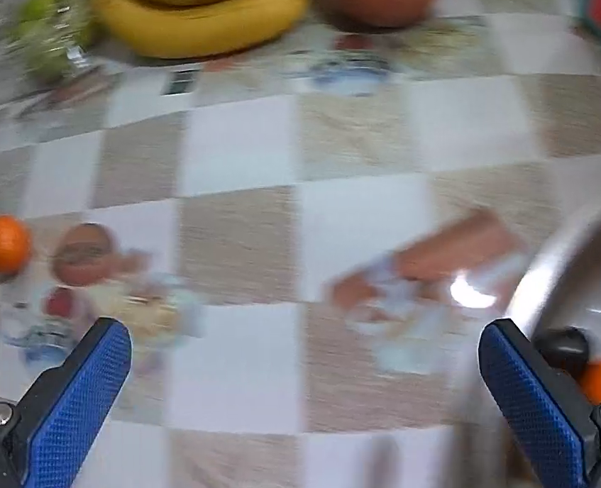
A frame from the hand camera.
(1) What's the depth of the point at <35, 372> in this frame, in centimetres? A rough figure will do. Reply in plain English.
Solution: The camera is separated from the point at <35, 372> by 21 cm.
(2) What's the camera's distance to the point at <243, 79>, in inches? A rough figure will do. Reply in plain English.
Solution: Relative to the camera, the point at <243, 79> sits at a depth of 10 in.
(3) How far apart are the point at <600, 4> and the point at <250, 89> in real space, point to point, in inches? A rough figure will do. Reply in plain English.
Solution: The distance from the point at <600, 4> to the point at <250, 89> is 9 in.
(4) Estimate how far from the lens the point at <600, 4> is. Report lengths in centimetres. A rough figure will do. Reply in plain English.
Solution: Relative to the camera, the point at <600, 4> sits at a depth of 20 cm.
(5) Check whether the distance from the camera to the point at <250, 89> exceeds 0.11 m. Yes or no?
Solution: yes
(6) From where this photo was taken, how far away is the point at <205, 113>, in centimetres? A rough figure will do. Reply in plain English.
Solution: Relative to the camera, the point at <205, 113> sits at a depth of 25 cm.
